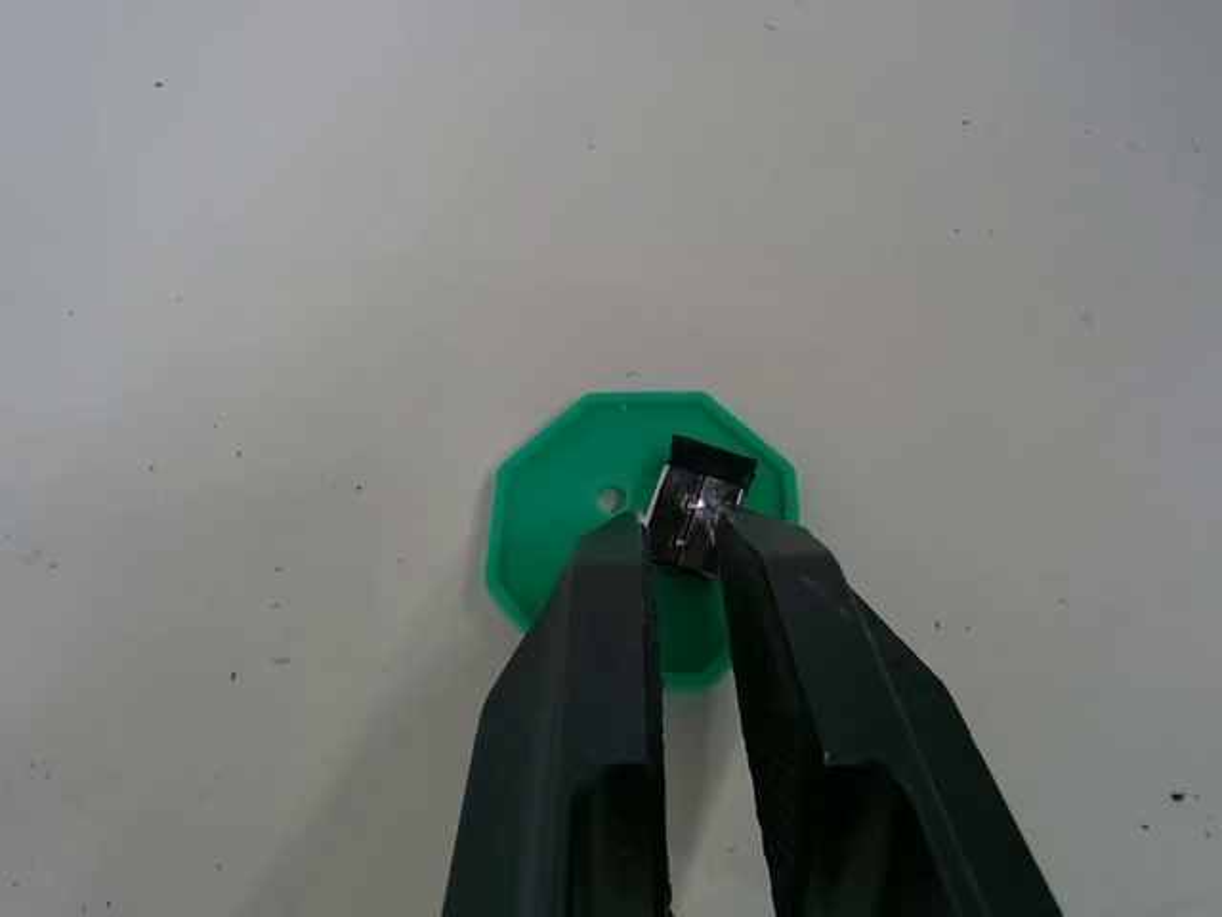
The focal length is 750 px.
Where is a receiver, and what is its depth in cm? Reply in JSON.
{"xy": [692, 509], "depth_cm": 10.9}
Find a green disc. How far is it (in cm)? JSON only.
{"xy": [545, 507], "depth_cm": 11.7}
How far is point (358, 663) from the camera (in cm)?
11.6
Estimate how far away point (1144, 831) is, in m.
0.097
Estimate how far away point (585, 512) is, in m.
0.116
